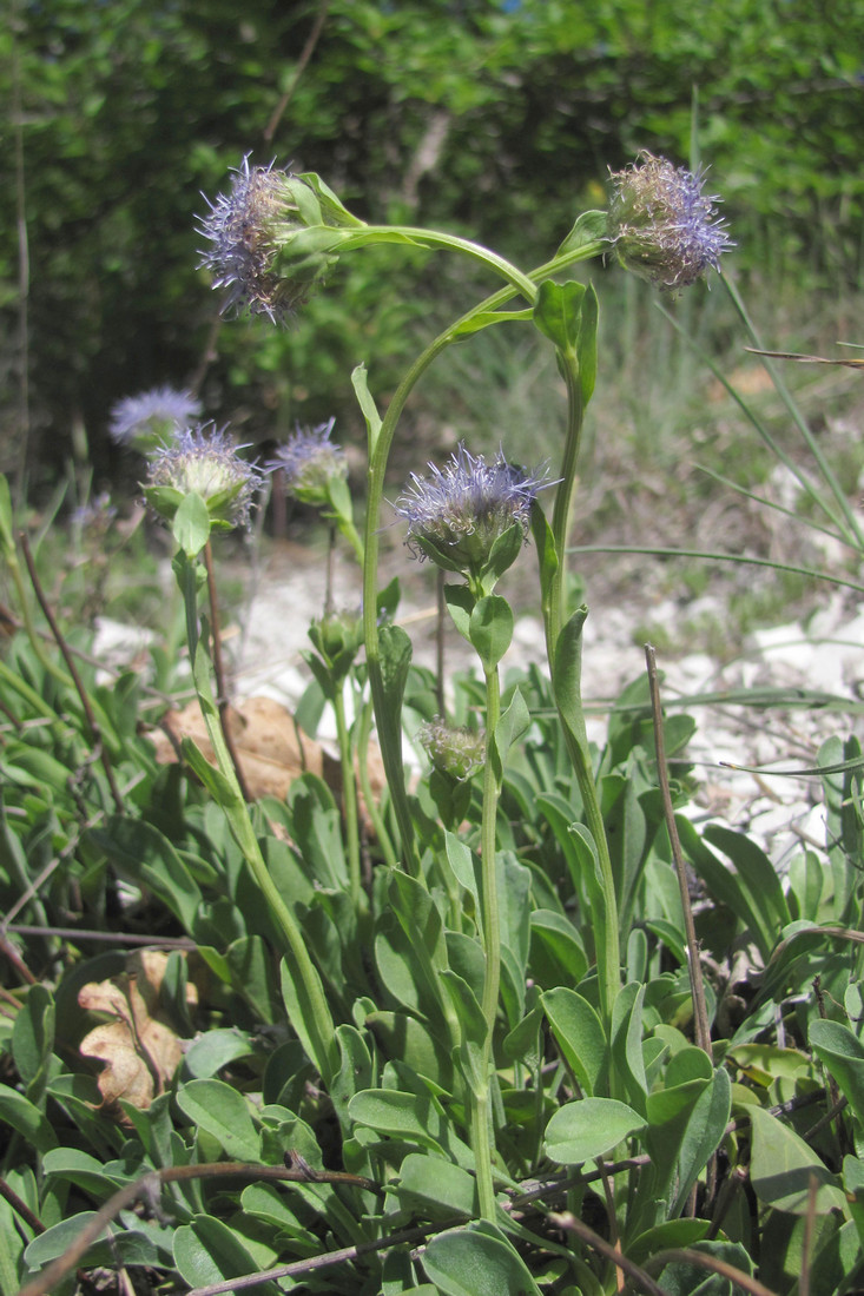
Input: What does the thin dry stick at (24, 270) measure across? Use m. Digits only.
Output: 0.002
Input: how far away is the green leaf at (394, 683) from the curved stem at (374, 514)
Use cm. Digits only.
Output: 2.2
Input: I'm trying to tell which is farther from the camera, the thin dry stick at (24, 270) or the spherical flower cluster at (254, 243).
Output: thin dry stick
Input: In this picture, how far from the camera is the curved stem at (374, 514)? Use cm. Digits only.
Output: 17.2
